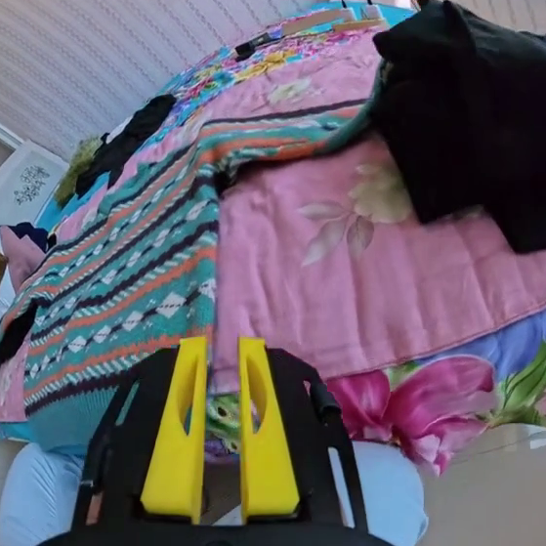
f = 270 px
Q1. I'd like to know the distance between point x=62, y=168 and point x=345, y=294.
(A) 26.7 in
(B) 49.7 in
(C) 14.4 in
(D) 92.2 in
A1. D

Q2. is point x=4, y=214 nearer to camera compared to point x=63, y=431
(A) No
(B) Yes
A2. A

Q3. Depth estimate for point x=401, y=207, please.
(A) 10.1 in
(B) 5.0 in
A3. A

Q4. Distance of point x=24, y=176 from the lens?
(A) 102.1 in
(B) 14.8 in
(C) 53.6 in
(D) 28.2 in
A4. C

